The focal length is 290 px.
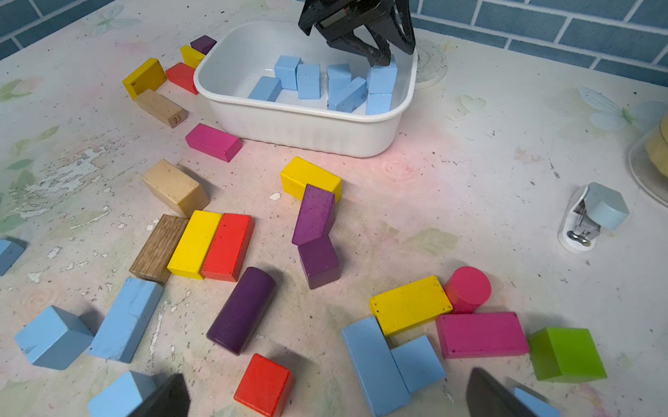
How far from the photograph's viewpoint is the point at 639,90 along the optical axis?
1.401ft

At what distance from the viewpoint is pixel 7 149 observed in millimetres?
353

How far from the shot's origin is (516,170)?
341mm

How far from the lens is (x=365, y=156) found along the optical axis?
0.341 meters

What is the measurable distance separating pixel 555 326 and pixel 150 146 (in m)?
0.456

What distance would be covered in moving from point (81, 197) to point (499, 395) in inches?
15.95

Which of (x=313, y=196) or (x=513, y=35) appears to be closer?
(x=313, y=196)

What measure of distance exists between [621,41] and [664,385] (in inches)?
17.00

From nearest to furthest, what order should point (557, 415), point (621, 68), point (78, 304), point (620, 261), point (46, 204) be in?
1. point (557, 415)
2. point (78, 304)
3. point (620, 261)
4. point (46, 204)
5. point (621, 68)

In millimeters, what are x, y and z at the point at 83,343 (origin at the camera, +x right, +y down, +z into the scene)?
(-202, 102, 224)

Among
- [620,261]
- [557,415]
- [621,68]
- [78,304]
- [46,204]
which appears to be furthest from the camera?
[621,68]

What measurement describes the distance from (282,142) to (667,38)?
523 mm

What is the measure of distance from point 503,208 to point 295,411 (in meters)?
0.266

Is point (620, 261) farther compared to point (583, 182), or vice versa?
point (583, 182)

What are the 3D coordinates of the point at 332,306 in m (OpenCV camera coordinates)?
(-0.002, 0.079, 0.252)

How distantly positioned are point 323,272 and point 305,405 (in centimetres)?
9.2

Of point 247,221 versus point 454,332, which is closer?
point 454,332

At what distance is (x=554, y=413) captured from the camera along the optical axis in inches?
7.85

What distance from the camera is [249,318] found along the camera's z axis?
221mm

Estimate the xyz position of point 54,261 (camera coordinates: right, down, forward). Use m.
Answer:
(-0.274, 0.048, 0.271)

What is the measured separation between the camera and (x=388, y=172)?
337 millimetres

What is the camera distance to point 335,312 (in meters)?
0.249

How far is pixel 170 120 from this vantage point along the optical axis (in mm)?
372
